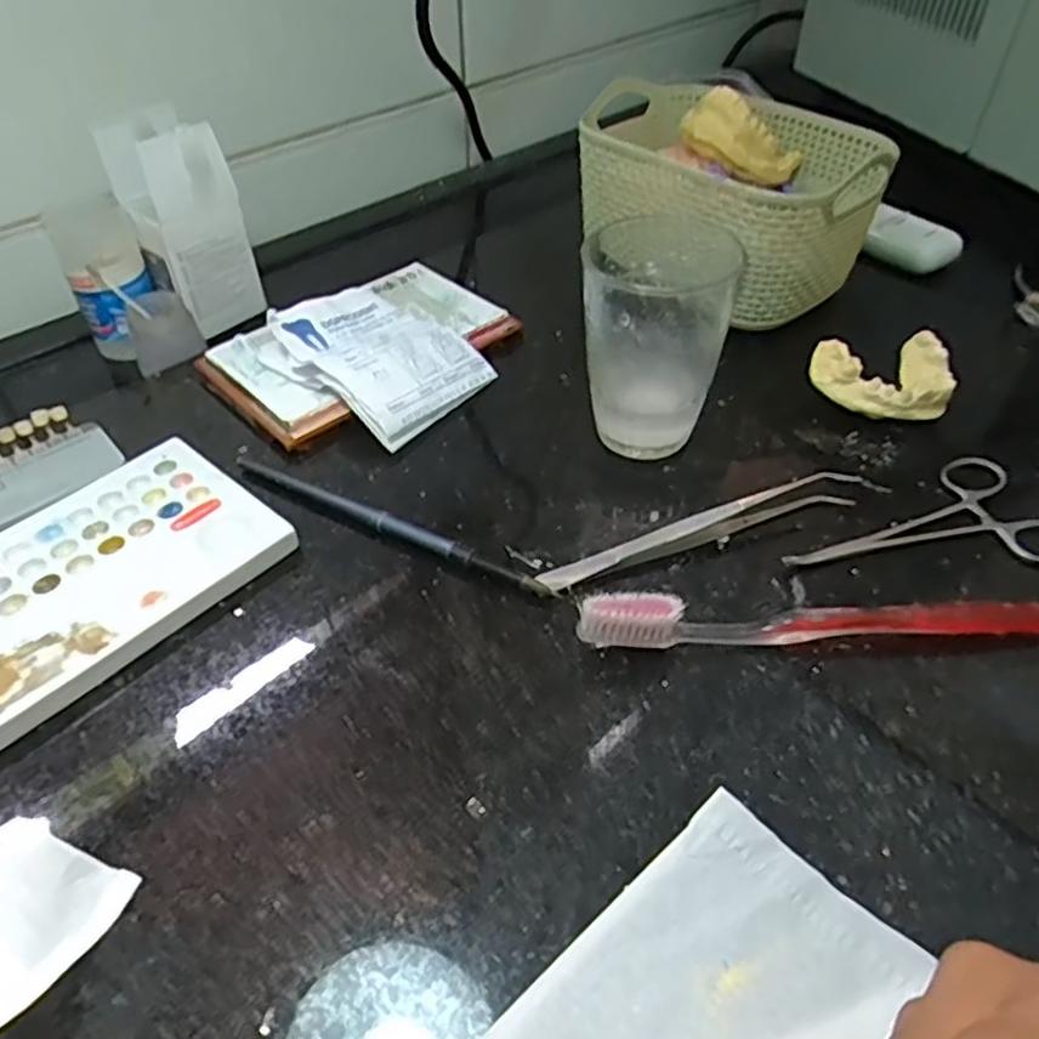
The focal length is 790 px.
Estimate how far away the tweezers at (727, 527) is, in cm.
33.5
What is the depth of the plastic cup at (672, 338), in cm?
35.8
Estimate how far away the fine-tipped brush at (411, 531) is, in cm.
34.3
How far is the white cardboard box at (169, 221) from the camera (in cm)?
47.9
